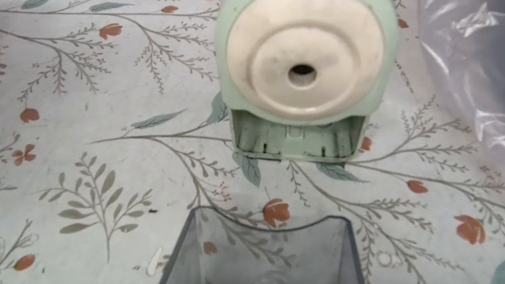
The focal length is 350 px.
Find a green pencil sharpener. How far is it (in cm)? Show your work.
Position in the image: (306, 23)
Endpoints: (218, 15), (398, 28)
Size in the image = √((398 − 218)² + (28 − 15)²) = 180 px
Real size ≈ 5.2 cm
Distance from the camera = focal length × real size ÷ size in the image = 350 × 5.2 ÷ 180 = 10.1 cm
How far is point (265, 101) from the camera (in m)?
0.116
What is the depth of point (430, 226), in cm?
14.3
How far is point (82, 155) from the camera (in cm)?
17.4
